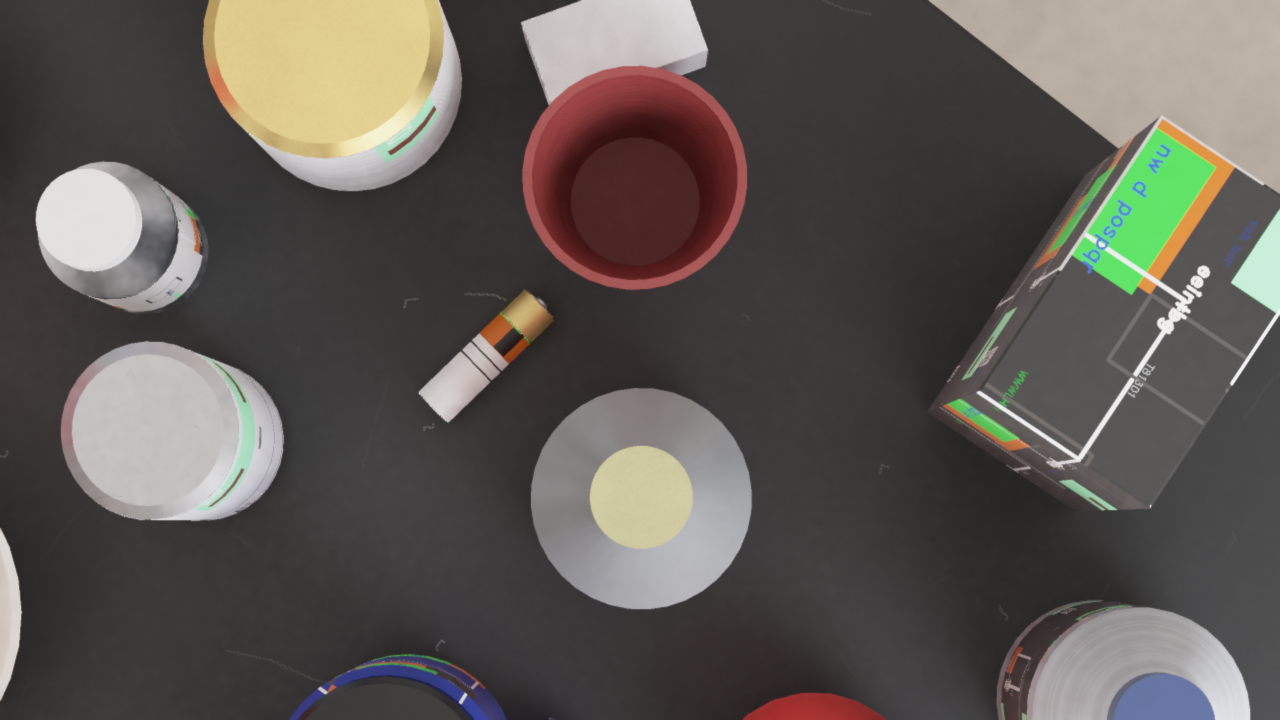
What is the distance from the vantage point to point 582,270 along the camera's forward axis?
41.33 inches

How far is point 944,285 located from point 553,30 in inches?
6.26

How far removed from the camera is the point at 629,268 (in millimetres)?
1111

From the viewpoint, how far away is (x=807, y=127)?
113.5cm

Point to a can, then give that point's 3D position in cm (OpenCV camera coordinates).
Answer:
(170, 434), at (-13.9, 2.2, 99.6)

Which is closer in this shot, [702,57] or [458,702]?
[458,702]

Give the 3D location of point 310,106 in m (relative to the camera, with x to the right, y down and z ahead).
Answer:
(-0.101, -0.077, 1.025)

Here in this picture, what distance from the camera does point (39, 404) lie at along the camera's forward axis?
3.708 ft

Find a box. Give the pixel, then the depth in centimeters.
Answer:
(1124, 324), 96.3 centimeters

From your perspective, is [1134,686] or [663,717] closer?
[1134,686]

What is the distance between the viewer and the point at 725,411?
1130mm

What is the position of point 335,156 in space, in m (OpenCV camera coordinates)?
(-0.093, -0.062, 1.028)

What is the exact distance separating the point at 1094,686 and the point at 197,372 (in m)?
0.28

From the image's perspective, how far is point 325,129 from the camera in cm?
102.4

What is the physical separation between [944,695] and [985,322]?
0.13 m

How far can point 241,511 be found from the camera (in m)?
1.13

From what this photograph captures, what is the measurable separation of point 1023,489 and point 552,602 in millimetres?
163

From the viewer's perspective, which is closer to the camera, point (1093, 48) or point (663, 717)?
point (663, 717)

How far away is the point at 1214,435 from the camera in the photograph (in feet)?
3.71
